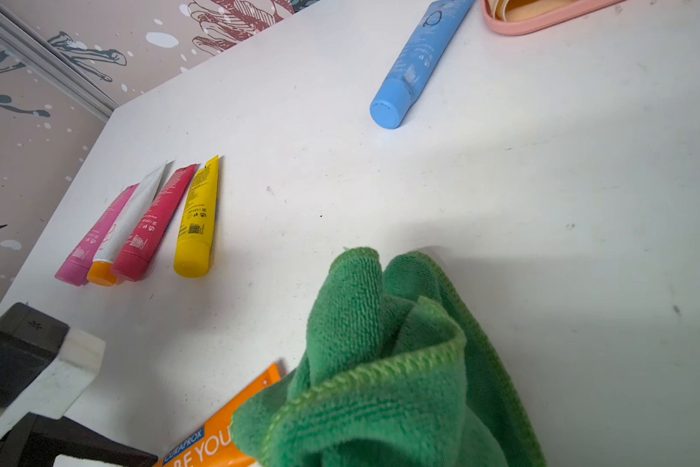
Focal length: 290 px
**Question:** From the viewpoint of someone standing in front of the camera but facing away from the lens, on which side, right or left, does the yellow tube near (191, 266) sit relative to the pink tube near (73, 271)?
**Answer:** Right

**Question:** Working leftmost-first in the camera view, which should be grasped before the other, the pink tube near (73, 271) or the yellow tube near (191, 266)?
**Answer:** The pink tube

